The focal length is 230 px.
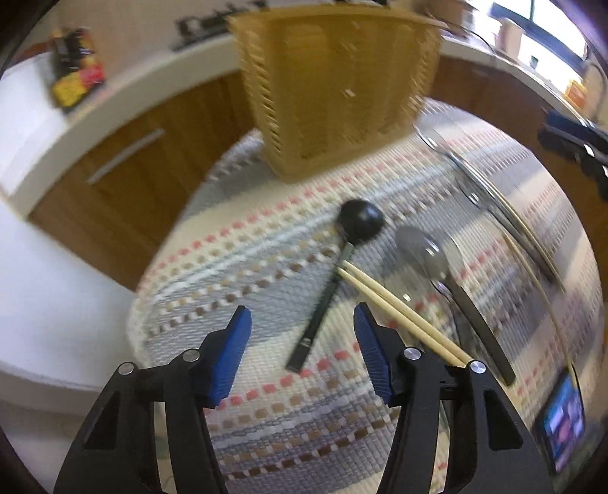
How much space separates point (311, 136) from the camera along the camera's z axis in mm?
189

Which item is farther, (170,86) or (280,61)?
(170,86)

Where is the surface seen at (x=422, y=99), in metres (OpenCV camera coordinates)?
(0.145, -0.186, 0.213)

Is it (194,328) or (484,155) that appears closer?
(194,328)

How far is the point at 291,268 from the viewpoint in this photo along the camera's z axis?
0.17 m

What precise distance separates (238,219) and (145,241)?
0.36 m

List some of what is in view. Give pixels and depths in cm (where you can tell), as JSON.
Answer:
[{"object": "black ladle", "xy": [360, 222], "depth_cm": 17.1}, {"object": "clear plastic spoon", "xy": [437, 262]}, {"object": "woven striped mat", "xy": [266, 388], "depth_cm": 13.3}, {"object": "bamboo chopsticks", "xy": [403, 310], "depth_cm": 13.8}]

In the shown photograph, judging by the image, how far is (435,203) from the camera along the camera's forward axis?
7.32 inches

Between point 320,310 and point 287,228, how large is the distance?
0.229 ft

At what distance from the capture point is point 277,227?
184 mm

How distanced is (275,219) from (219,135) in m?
0.25

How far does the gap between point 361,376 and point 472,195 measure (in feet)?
0.66

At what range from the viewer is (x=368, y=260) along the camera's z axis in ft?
0.55

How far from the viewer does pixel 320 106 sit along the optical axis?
164mm

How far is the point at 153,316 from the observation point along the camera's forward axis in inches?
6.19

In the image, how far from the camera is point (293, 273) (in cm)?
16.7

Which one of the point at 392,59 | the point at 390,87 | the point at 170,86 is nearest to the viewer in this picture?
the point at 392,59

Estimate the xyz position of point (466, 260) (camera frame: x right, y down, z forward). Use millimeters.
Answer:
(136, 7, 161)
